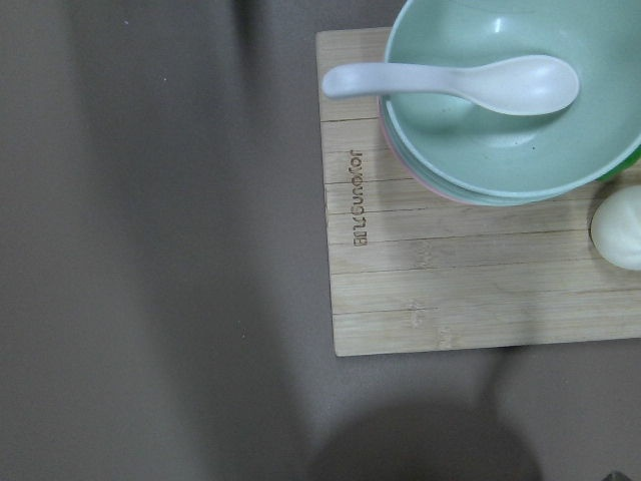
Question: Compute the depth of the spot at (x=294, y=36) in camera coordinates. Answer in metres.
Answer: about 0.34 metres

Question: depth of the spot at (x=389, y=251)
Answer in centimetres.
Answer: about 35 centimetres

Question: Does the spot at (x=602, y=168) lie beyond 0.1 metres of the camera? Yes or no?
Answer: yes

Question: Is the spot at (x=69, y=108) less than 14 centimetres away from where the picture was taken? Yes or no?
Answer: no

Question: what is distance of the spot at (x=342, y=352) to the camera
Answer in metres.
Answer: about 0.35 metres

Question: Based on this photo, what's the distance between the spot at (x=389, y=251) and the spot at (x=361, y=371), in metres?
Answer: about 0.10 metres

